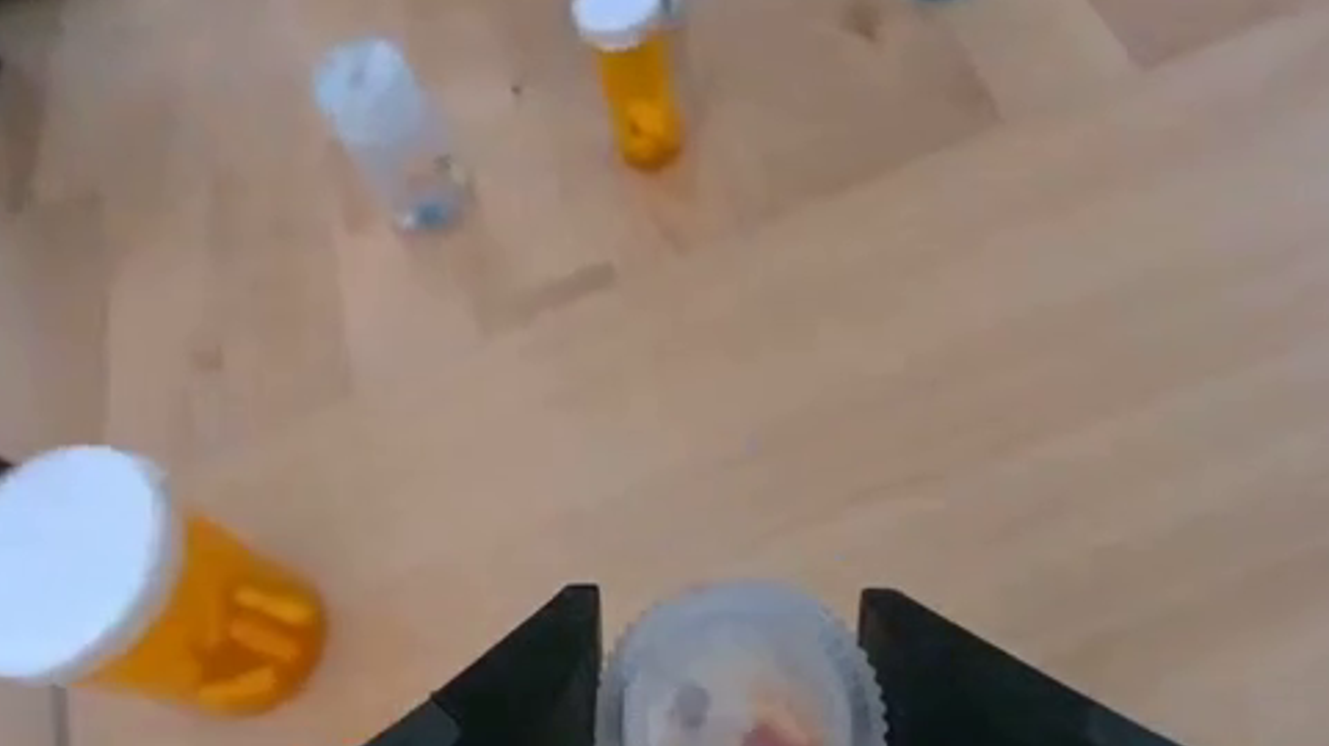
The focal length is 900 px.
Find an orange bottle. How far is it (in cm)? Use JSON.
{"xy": [103, 589], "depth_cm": 15.7}
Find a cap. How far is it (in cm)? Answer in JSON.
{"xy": [741, 716], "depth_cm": 8.9}
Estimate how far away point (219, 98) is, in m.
0.38
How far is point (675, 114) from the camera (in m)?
0.30
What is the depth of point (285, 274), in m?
0.33
